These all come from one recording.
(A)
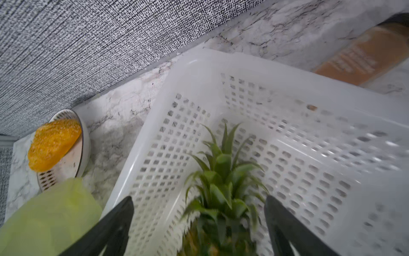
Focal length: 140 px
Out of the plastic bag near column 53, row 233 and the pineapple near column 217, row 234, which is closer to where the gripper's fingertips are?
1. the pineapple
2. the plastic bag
1.
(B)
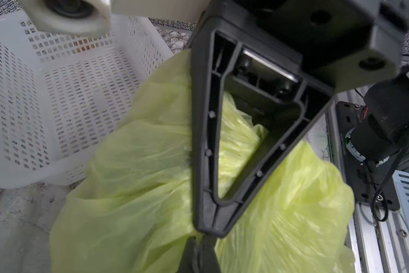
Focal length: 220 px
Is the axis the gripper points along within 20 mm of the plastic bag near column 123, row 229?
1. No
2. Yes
1.
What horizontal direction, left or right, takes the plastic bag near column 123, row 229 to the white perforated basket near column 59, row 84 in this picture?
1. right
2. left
2.
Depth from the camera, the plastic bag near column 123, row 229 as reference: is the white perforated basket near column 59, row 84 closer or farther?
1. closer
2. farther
2.
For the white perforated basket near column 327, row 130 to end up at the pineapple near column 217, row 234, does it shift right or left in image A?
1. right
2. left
2.
